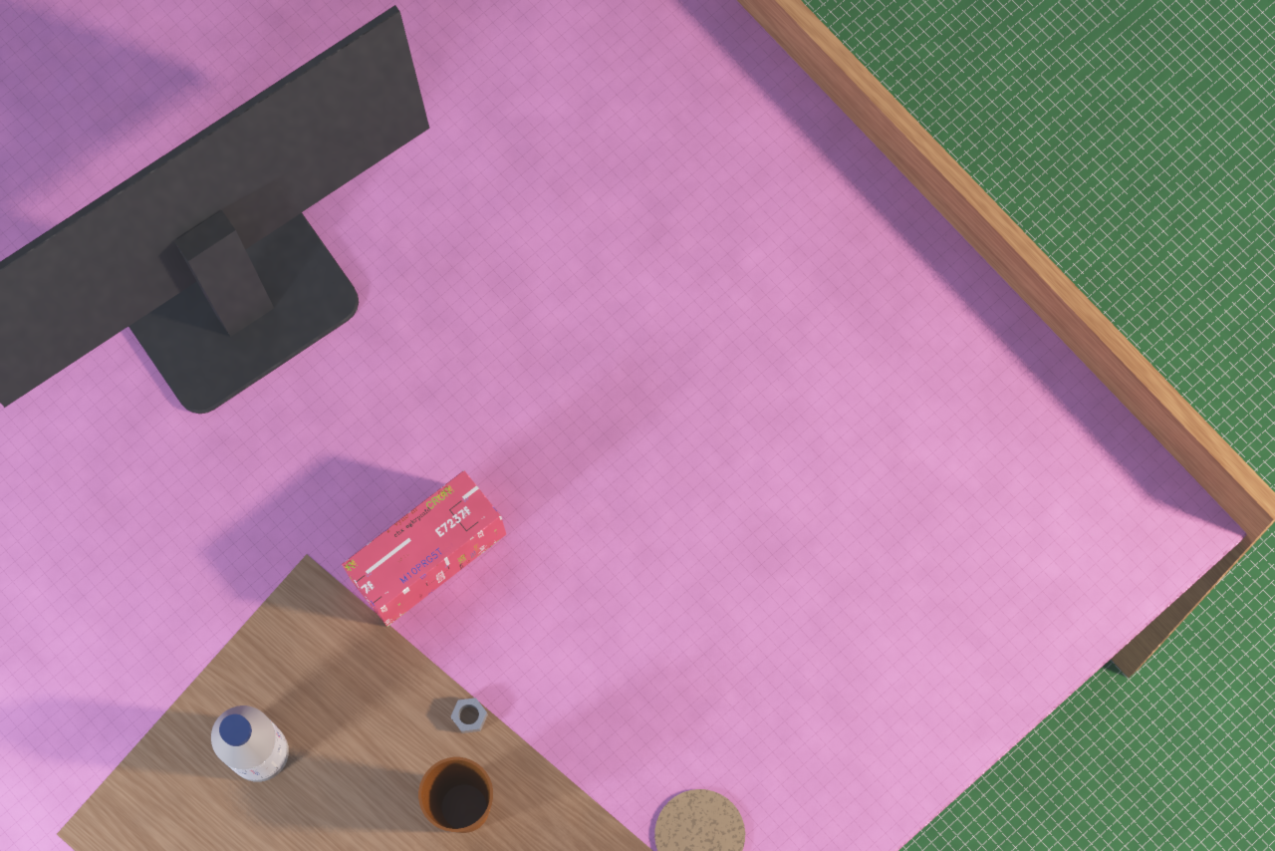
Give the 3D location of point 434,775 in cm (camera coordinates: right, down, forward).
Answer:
(-20.1, 34.7, 290.6)

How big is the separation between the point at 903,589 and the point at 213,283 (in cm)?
77.2

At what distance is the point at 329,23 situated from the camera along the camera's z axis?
319.5cm

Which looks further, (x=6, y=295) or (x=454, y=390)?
(x=454, y=390)

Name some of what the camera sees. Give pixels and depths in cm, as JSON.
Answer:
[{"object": "nut", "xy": [461, 707], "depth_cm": 299.4}, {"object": "box", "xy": [425, 548], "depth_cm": 295.8}]

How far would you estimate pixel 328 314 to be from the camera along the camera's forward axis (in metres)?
3.105

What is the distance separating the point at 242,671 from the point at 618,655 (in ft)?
1.271

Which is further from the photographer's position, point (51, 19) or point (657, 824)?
point (51, 19)

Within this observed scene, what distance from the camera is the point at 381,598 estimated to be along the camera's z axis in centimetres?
294.7

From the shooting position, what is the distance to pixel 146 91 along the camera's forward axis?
10.433 feet

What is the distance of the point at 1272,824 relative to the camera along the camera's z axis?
386.1 centimetres

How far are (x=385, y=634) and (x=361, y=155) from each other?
493mm

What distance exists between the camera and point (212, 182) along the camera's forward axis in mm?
2782

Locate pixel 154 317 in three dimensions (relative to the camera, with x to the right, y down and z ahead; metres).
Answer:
(-0.511, -0.114, 3.108)

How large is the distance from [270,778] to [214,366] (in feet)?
1.443

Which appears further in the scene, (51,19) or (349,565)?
(51,19)

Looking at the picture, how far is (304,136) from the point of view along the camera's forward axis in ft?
9.262

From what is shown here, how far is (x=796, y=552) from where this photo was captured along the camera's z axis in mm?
3044
